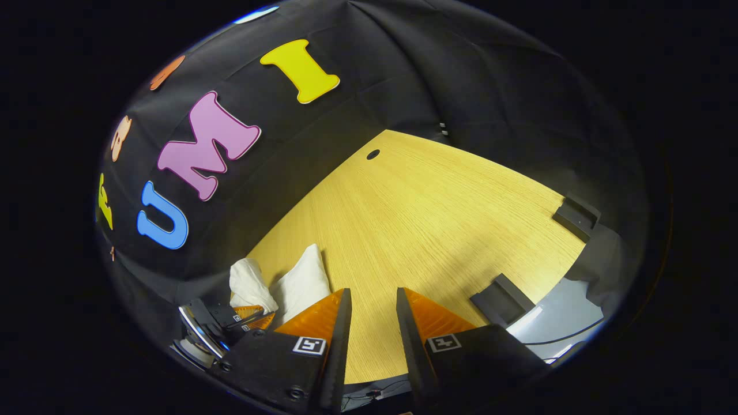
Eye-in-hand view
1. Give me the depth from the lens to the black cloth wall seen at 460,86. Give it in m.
0.537 metres
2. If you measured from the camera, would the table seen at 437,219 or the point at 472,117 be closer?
The table seen at 437,219
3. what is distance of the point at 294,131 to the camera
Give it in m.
0.590 metres
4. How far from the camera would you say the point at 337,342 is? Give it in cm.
7.4 centimetres
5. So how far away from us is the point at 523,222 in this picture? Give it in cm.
21.0 centimetres
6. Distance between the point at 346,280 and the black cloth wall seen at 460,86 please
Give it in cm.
89.6 centimetres
